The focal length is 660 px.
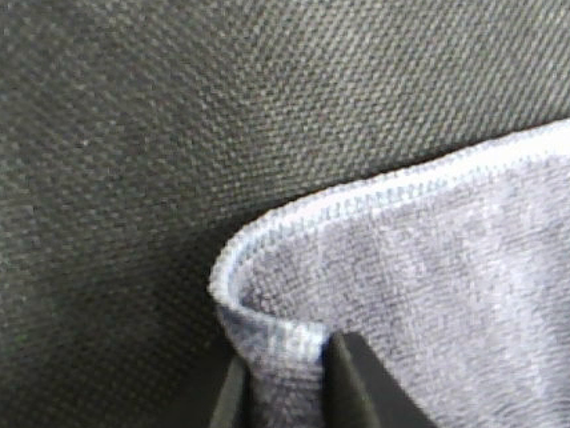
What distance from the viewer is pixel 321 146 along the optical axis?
4.68 inches

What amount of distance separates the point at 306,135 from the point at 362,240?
0.02 meters

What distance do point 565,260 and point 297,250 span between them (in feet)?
0.18

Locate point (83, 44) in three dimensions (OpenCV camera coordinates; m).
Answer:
(-0.032, -0.027, 0.105)

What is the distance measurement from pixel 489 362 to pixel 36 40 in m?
0.10

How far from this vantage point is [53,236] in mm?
104

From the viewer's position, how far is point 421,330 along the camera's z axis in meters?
0.12

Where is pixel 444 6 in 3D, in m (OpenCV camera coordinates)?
(0.031, -0.040, 0.127)

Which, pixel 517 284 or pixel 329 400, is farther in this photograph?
pixel 517 284

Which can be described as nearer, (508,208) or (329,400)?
(329,400)

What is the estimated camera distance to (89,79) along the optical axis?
4.16 inches

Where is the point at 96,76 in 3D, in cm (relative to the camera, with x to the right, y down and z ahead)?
(-3.0, -2.2, 10.6)

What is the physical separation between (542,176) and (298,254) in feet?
0.17

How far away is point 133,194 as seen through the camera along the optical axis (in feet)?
0.35

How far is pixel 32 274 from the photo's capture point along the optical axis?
0.10 metres

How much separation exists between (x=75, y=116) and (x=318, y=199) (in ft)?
0.14

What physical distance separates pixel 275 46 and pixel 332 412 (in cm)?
6.2

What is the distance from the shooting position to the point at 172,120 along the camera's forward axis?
0.11 meters

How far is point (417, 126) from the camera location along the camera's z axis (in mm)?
125

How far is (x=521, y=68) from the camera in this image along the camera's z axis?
0.13m
